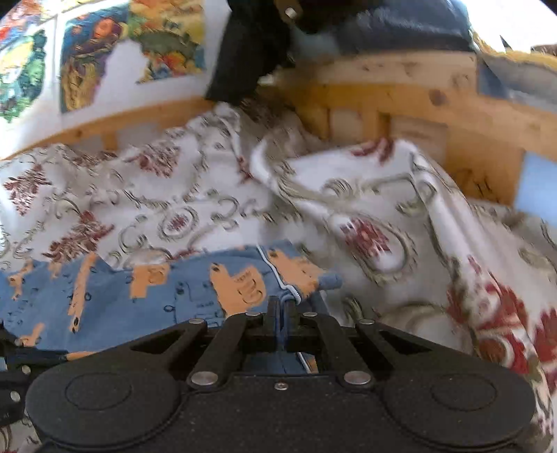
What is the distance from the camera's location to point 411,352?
7.0 cm

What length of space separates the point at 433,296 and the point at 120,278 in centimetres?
25.4

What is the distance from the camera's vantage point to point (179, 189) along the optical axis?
0.469 meters

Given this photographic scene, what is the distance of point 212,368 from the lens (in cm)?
6.0

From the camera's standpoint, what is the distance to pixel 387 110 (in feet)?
1.252

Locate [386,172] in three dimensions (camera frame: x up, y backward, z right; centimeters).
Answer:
(7.1, -24.9, 10.8)

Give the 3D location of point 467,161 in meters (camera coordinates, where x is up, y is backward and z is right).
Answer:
(0.107, -0.276, 0.250)

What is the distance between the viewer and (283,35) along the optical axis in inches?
17.73

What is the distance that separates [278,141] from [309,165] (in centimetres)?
14.8

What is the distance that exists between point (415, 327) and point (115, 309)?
22.3cm

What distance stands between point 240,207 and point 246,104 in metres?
0.362

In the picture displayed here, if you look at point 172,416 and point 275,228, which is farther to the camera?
point 275,228

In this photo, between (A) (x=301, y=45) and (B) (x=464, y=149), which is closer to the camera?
(B) (x=464, y=149)

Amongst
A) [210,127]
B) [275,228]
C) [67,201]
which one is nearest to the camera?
[275,228]

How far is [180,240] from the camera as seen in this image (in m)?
0.323

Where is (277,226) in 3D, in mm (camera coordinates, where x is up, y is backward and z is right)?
(17, -307, -5)

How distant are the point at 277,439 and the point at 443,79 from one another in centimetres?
43.7

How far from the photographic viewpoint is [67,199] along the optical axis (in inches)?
15.67

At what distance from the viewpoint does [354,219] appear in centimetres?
20.5

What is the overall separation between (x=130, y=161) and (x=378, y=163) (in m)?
0.494

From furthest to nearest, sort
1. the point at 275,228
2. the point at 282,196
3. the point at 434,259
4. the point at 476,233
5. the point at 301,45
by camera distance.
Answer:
the point at 301,45
the point at 275,228
the point at 282,196
the point at 434,259
the point at 476,233

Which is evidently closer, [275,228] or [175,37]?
[275,228]

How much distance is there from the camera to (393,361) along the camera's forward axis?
6.2cm
